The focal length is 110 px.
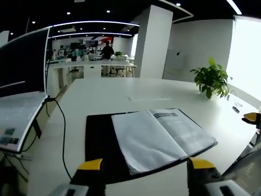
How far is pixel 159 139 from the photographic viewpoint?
354 millimetres

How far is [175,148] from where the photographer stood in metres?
0.310

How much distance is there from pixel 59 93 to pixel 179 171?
3.066 metres

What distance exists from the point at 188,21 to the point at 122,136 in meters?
4.077

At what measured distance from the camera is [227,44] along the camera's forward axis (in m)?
1.616

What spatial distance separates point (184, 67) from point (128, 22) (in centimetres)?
338.1

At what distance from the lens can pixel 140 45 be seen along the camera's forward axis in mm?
2914

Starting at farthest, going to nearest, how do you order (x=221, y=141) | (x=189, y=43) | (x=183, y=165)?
(x=189, y=43), (x=221, y=141), (x=183, y=165)

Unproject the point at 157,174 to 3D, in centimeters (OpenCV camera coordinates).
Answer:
(6.5, 19.8, 23.2)

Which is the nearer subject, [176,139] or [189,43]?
[176,139]

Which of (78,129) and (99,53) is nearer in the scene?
(78,129)

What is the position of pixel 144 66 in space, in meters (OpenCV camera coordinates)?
(0.348, -0.852, 2.932)

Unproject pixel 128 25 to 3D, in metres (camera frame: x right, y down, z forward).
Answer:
(-0.252, -4.121, 5.318)

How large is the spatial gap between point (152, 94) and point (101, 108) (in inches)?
15.30

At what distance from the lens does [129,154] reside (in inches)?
11.67

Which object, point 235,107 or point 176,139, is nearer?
point 176,139

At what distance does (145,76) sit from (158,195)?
3.029 m

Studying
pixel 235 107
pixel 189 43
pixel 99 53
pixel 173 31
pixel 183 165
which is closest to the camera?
pixel 183 165

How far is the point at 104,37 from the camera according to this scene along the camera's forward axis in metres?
6.009

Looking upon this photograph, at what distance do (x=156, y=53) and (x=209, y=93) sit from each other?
2415 mm

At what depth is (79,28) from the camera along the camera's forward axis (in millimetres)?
4879

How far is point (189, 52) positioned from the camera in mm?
2808

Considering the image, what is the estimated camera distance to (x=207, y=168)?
2.44 inches
